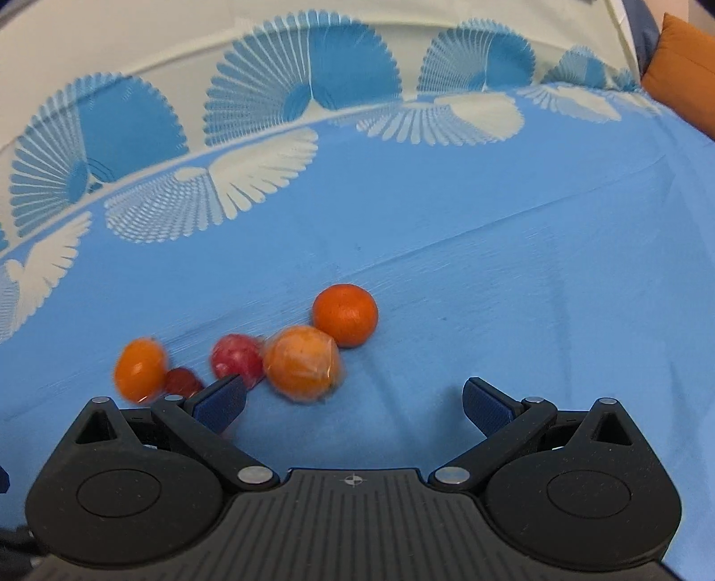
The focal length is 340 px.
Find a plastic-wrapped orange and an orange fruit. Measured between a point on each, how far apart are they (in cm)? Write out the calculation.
Plastic-wrapped orange: at (140, 370), depth ~ 16.0 cm
Orange fruit: at (343, 311), depth ~ 17.7 cm
Gap across the image ~ 12.2 cm
Depth gap = 17.7 - 16.0 = 1.7 cm
Straight-line distance = sqrt(gap across the image**2 + depth gap**2) = sqrt(12.2**2 + 1.7**2) = 12.3 cm
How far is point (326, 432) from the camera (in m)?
0.155
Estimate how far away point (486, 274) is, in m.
0.207
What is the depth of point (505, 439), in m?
0.068
